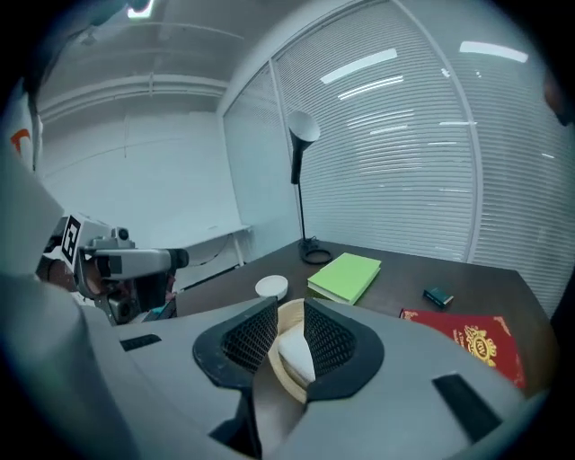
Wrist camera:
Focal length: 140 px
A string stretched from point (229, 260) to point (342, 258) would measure 1594 mm.
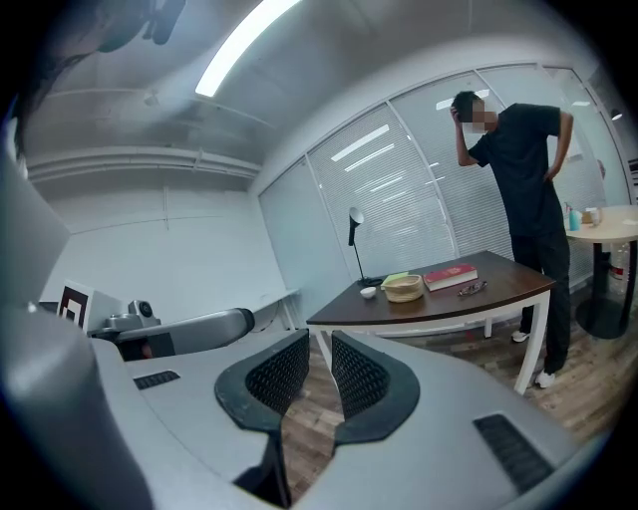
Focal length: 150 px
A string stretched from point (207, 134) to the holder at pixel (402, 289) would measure 2917 mm.
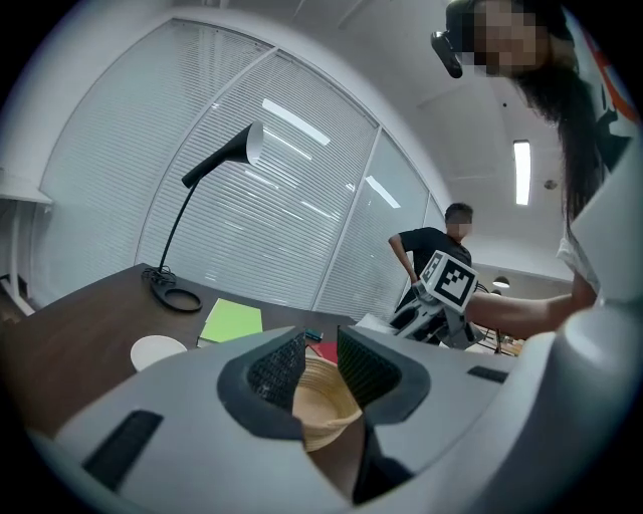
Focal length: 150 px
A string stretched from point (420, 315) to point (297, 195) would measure 803 mm.
